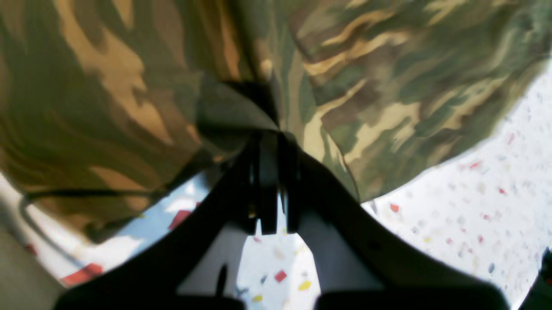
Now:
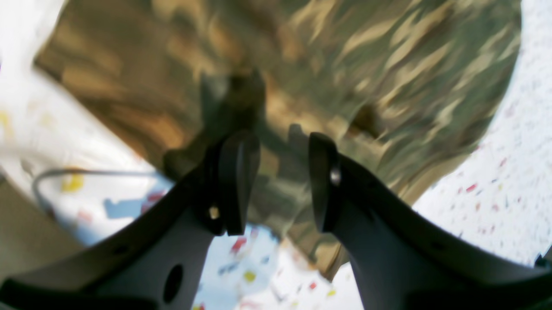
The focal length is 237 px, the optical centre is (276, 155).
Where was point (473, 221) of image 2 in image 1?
[478, 205]
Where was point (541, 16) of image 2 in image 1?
out of view
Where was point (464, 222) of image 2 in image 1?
[467, 205]
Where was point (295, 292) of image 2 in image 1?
[260, 284]
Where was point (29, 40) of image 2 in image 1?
out of view
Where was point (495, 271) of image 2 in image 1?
on the gripper
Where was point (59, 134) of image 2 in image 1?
out of view
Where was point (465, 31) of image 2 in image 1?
out of view
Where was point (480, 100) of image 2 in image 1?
[490, 59]
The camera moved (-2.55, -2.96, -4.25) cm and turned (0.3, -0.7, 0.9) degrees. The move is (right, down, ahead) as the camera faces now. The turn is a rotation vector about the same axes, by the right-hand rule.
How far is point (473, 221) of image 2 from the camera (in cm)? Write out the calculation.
In image 1: (478, 205)
Lens distortion: small
With the camera's turn undone = (478, 205) rotated by (-0.3, 0.7, -0.9) degrees = (484, 204)
Disparity in y = 204 - 221 = -17 px
Pixels from centre = 204 - 155 = 49 px
Depth = (focal length · move down - pixels from centre · move ahead) / disparity = (237 · (-2.96) - 49 · (-4.25)) / (-17) = (-701.52 - (-208.25)) / (-17) = -493.27 / (-17) = 29.0 cm
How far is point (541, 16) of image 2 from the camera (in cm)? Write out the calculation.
In image 1: out of view, so can't triangulate
Estimated depth ≈ 27.6 cm
